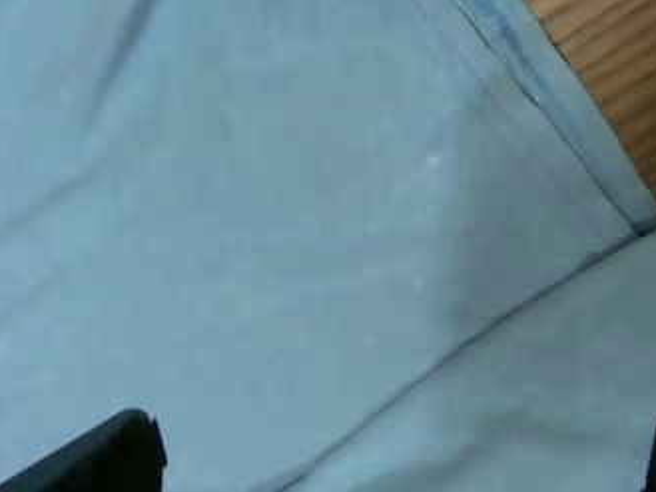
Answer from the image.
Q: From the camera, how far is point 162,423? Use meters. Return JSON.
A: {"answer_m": 0.298}
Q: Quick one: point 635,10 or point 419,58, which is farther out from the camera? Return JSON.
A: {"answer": "point 419,58"}
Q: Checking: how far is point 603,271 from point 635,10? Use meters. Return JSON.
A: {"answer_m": 0.084}
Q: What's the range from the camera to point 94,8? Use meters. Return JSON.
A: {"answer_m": 0.242}
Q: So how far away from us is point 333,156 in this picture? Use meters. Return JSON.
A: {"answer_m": 0.229}
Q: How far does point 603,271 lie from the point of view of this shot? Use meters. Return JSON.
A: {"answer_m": 0.209}
